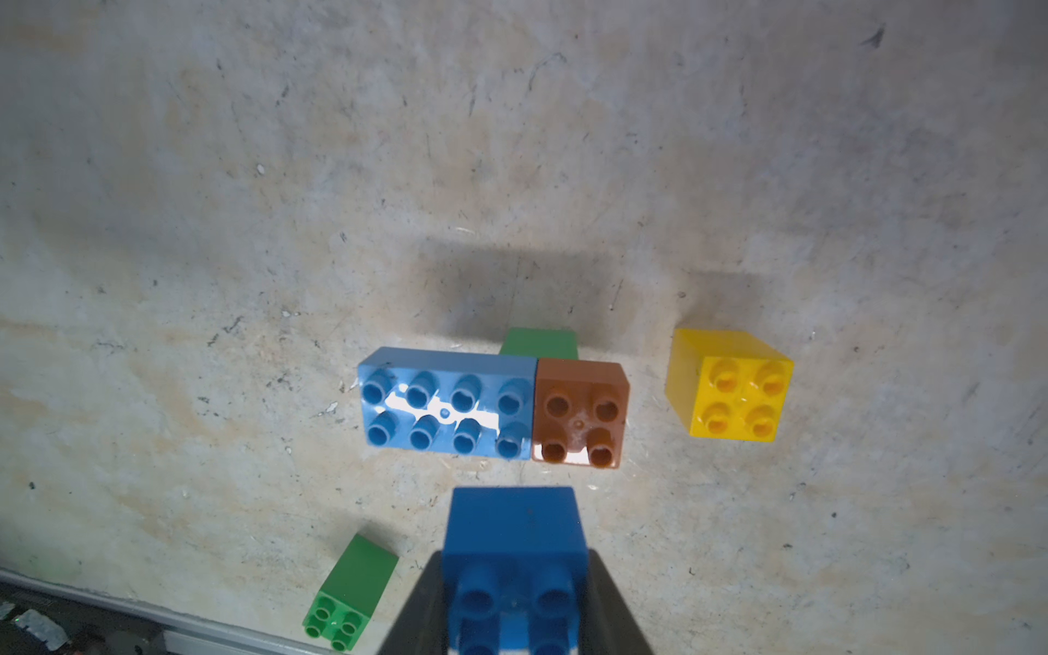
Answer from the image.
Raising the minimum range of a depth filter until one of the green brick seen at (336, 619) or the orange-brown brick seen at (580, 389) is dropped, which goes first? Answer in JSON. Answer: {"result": "the orange-brown brick"}
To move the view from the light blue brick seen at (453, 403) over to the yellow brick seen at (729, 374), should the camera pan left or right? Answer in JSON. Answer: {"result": "right"}
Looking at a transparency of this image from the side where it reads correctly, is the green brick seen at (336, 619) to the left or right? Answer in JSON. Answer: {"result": "left"}
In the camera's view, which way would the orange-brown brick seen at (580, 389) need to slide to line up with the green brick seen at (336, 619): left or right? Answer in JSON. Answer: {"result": "left"}
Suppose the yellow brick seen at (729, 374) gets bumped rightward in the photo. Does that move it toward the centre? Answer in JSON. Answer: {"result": "no"}
